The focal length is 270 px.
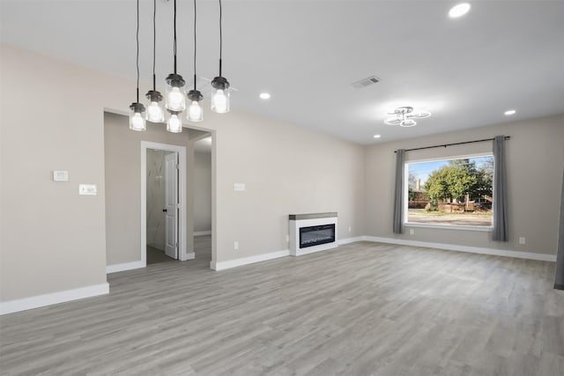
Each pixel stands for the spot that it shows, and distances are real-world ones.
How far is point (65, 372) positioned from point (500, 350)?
3.24m

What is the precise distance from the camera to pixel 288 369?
1.92 metres

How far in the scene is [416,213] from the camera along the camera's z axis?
7.25 meters

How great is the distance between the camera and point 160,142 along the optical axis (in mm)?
5195

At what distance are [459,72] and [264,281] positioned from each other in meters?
3.78

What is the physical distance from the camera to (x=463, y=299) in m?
3.24

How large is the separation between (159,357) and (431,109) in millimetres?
5291

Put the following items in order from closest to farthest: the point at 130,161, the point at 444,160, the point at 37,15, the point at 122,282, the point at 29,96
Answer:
the point at 37,15 < the point at 29,96 < the point at 122,282 < the point at 130,161 < the point at 444,160

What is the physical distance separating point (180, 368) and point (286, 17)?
9.64 ft

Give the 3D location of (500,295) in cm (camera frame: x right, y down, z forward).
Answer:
(274, 134, 339)

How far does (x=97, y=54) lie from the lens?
304 cm

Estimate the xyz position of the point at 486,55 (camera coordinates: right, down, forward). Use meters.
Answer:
(2.25, -1.46, 2.98)

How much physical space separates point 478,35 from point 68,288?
17.0ft

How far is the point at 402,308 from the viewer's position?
9.79 ft

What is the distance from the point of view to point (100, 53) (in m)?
3.02

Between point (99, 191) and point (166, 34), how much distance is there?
6.87 ft

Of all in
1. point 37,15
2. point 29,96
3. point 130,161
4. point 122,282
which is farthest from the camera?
point 130,161

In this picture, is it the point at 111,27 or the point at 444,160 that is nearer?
the point at 111,27

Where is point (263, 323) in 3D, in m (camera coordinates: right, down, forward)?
(-0.17, 1.31, 2.62)

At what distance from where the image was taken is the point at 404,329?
8.21ft

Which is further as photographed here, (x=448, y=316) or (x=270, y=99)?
(x=270, y=99)

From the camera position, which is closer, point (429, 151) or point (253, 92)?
point (253, 92)

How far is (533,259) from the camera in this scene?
211 inches
